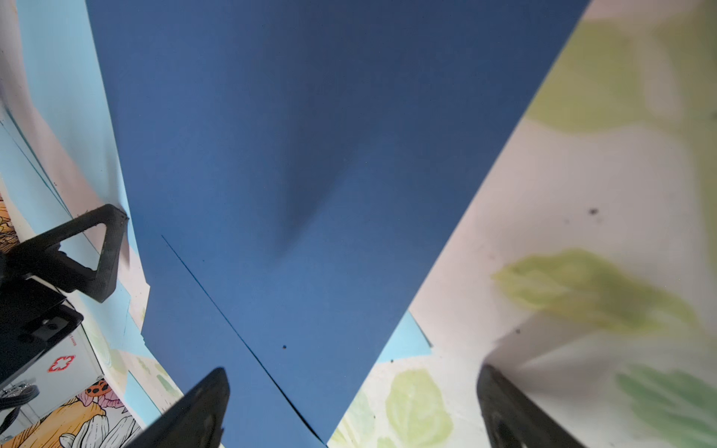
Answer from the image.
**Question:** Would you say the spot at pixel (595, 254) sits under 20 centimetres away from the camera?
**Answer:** yes

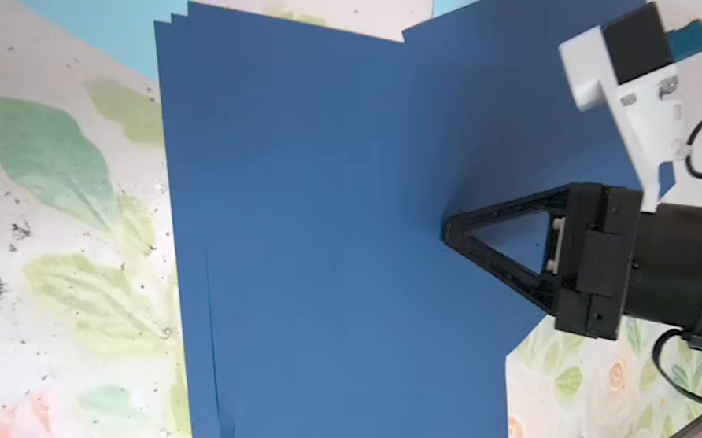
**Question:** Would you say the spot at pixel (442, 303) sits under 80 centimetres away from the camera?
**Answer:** yes

